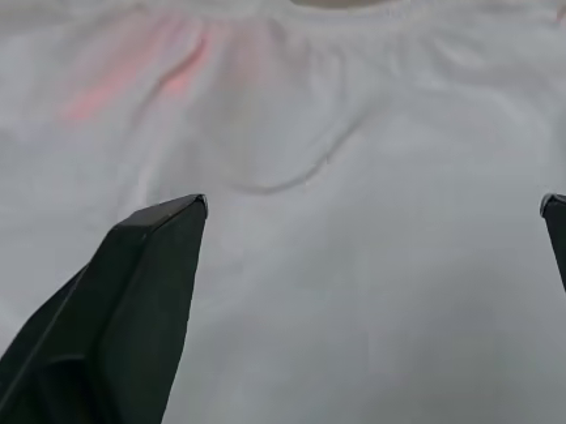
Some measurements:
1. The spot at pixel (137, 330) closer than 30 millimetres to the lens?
no
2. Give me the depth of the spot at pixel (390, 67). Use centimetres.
25.4 centimetres
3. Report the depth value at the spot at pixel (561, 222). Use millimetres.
96 millimetres
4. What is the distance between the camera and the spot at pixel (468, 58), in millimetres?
249 millimetres
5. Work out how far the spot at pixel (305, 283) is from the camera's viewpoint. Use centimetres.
18.7 centimetres
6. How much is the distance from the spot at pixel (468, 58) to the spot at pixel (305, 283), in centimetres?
14.8 centimetres
